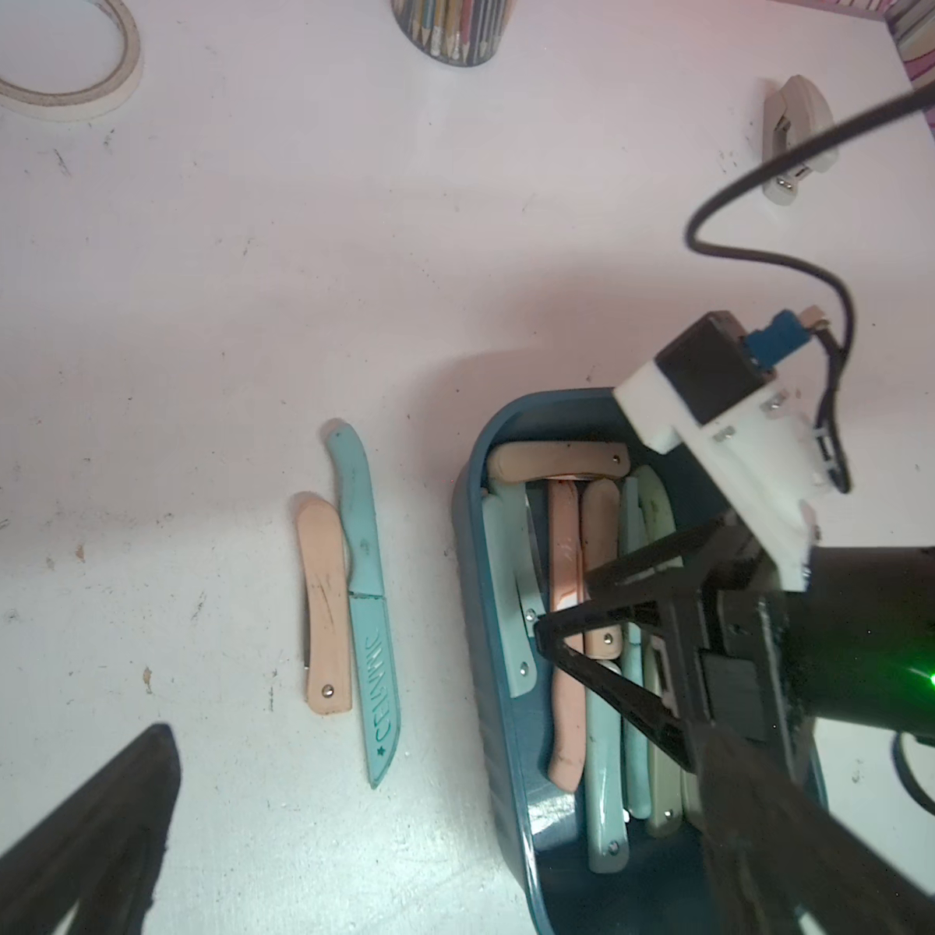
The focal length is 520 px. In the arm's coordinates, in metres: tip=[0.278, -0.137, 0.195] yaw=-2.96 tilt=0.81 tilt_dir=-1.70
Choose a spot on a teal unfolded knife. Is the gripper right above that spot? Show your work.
Teal unfolded knife: at (364, 598)
Where the gripper would land: (320, 677)
Offset right in the image ≈ 0.020 m
Offset up in the image ≈ 0.035 m
Image right, in the arm's axes = (cos(yaw), sin(yaw)) = (cos(-2.96), sin(-2.96)) = (-0.984, -0.181)
Image up, in the arm's axes = (-sin(yaw), cos(yaw)) = (0.181, -0.984)
Move = offset right × image right + offset up × image up = 0.020 × (-0.984, -0.181) + 0.035 × (0.181, -0.984) = (-0.013, -0.038) m
Target = tip + move = (0.278, -0.137) + (-0.013, -0.038) = (0.265, -0.175) m
Length of the move = √((-0.013)² + (-0.038)²) = 0.040 m
Lined up (within 0.02 m)? 0.040 ≥ 0.02, so no
